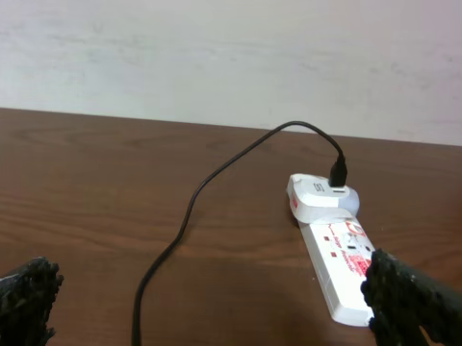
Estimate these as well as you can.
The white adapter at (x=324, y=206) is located 262 mm from the end effector's fingertips.
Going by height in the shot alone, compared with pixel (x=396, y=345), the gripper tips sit higher.
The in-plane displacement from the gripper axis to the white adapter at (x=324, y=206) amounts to 125 mm right and 96 mm down.
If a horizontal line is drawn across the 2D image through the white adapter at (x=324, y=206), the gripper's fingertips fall below it.
